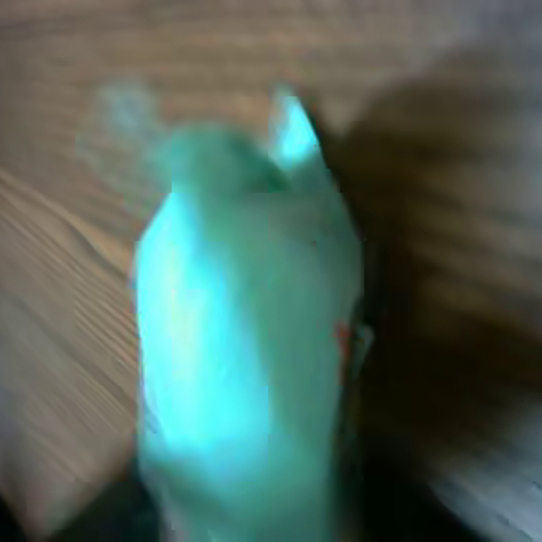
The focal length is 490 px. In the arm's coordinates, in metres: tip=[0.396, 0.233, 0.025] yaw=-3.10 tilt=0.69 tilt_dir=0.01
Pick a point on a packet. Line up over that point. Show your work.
Packet: pixel (237, 347)
Going straight down, the gripper lands at: (262, 448)
Offset right in the picture ≈ 0.002 m
Offset up in the picture ≈ 0.028 m
Picture right, in the arm's axes = (cos(yaw), sin(yaw)) = (cos(-3.10), sin(-3.10)) = (-0.999, -0.042)
Picture up, in the arm's axes = (-sin(yaw), cos(yaw)) = (0.042, -0.999)
Move = offset right × picture right + offset up × picture up = 0.002 × (-0.999, -0.042) + 0.028 × (0.042, -0.999) = (-0.001, -0.028) m
Goal = tip + move = (0.396, 0.233) + (-0.001, -0.028) = (0.395, 0.205) m
Distance to move = √((-0.001)² + (-0.028)²) = 0.028 m
Lined up before the move (within 0.02 m)? 0.028 ≥ 0.02, so no
